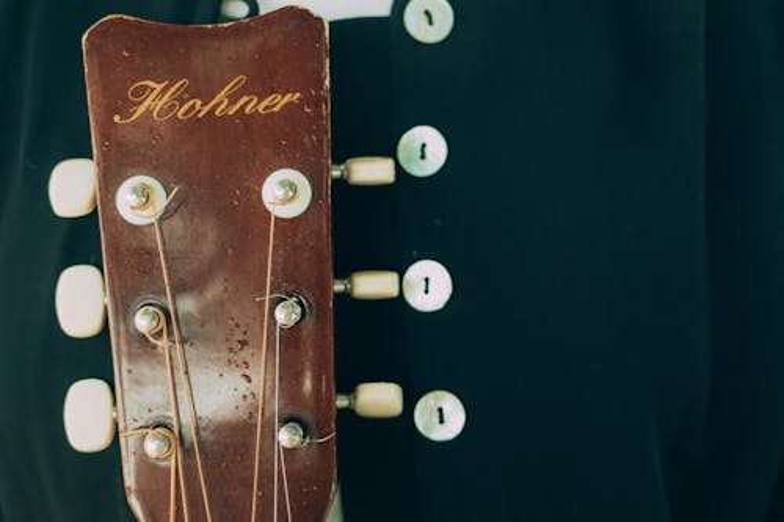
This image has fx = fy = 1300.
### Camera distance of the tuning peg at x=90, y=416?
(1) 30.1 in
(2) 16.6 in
2

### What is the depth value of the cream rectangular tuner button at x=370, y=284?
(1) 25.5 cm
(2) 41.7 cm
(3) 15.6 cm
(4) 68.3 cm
2

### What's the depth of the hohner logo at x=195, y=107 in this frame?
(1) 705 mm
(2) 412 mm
2

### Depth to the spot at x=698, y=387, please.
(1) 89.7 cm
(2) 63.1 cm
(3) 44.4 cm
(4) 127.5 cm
3

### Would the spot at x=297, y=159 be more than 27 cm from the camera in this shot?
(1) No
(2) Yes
2

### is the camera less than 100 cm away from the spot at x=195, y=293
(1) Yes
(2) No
1

